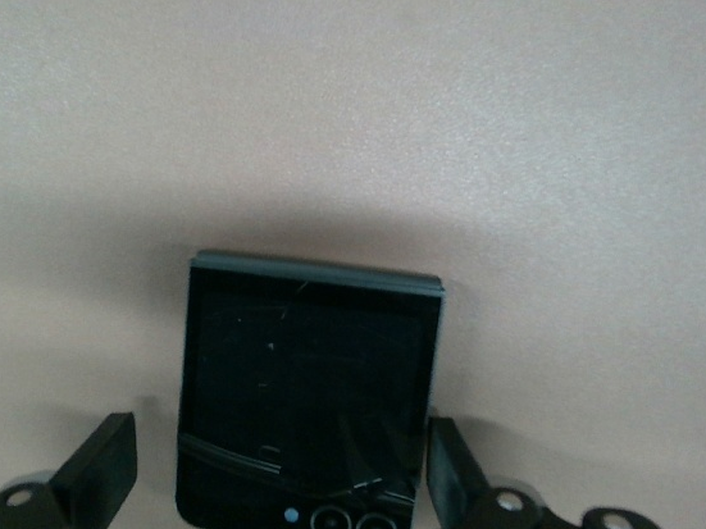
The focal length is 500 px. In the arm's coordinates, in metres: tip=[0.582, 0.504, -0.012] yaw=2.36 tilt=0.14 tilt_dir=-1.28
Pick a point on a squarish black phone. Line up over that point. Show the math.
Squarish black phone: at (308, 374)
Going straight down, the gripper lands at: (285, 427)
Error right in the picture ≈ 0.011 m
Error up in the picture ≈ 0.025 m
Picture right, in the arm's axes = (cos(yaw), sin(yaw)) = (cos(2.36), sin(2.36)) = (-0.710, 0.704)
Picture up, in the arm's axes = (-sin(yaw), cos(yaw)) = (-0.704, -0.710)
Move = error right · picture right + error up · picture up = 0.011 · (-0.710, 0.704) + 0.025 · (-0.704, -0.710) = (-0.025, -0.010) m
Goal = tip + move = (0.582, 0.504) + (-0.025, -0.010) = (0.557, 0.494) m
Length of the move = √((-0.025)² + (-0.010)²) = 0.027 m
Lined up already (within 0.02 m)? 0.027 ≥ 0.02, so no
